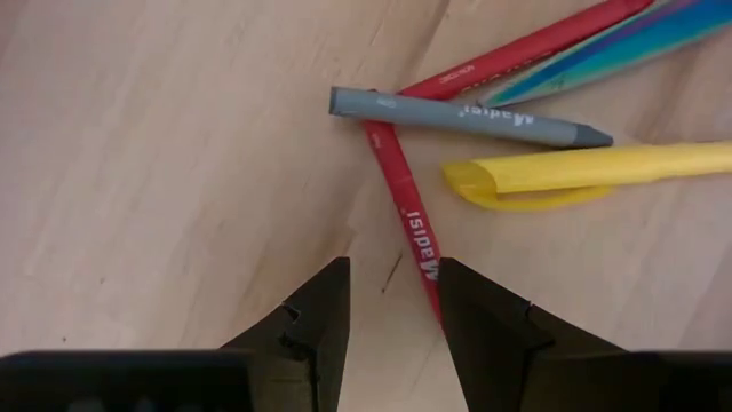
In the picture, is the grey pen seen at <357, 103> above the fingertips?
yes

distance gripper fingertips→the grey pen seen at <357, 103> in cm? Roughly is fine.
around 5 centimetres

